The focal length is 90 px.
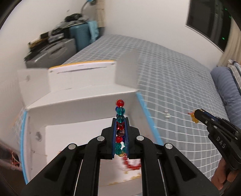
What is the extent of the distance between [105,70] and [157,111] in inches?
11.84

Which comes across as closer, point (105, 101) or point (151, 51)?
point (105, 101)

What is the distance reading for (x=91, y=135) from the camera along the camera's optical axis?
0.881ft

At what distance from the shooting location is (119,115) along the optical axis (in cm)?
11.5

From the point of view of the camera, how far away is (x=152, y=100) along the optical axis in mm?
396

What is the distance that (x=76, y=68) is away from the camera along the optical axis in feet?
1.24

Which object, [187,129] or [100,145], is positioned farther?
[187,129]

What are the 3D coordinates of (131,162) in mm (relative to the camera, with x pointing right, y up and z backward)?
(35, -189, -226)

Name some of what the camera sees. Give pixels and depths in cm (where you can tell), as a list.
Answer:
- white cardboard box [84,104]: 22.5 cm
- multicoloured glass-bead bracelet [120,111]

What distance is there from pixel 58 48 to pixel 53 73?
0.36 meters

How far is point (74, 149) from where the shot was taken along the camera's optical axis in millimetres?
59

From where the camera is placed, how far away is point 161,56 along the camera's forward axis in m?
0.77

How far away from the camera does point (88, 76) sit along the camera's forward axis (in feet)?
1.34

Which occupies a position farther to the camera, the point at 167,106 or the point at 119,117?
the point at 167,106

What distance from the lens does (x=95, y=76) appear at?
419 mm

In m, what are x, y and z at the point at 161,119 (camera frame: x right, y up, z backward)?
(0.163, -0.080, -0.332)

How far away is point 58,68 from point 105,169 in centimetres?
44.7

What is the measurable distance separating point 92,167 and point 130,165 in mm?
237
